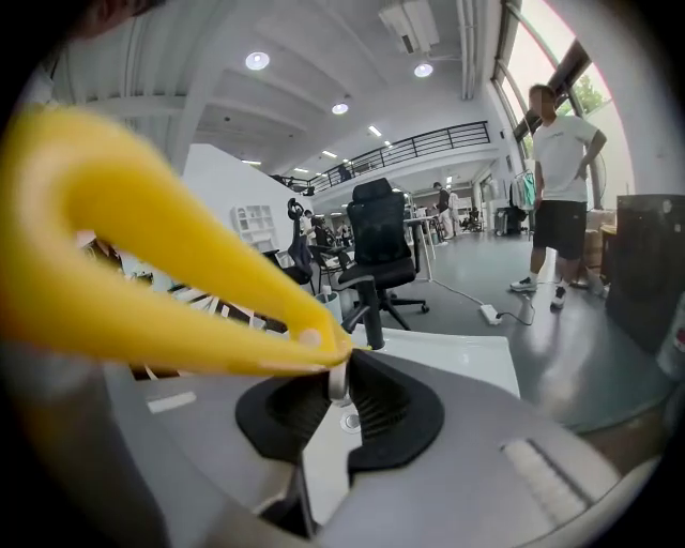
depth from camera for the spot at pixel column 397, row 239
(in metres) Roughly is fine. Leave out the unit.
1.3
camera to the spot at pixel column 370, row 248 distance pls
(in metres) Roughly is fine. Leave out the unit.
1.4
How far away from the viewer does the spot at pixel column 397, row 194 sit? (in metres) Roughly is fine. Leave out the unit.
1.2
Looking at this photo, would you say the spot at pixel column 362, row 367 is nearer to the camera than the spot at pixel column 370, row 186? True or false?
true
What's the distance from my viewpoint to the spot at pixel column 379, row 238? (in metres) Roughly is fine. Leave out the unit.
1.3
For the log: distance between the spot at pixel column 370, row 248 and the spot at pixel column 397, row 194? (in metres) Roughly is fine. Leave out the unit.
0.5
What's the range from the camera to the spot at pixel column 362, row 300? (in metres) Roughly is fine. Leave out the unit.
0.3
how far away is the spot at pixel column 397, row 239 from the spot at pixel column 370, row 186
(in metres) Roughly is fine. Leave out the unit.
0.5
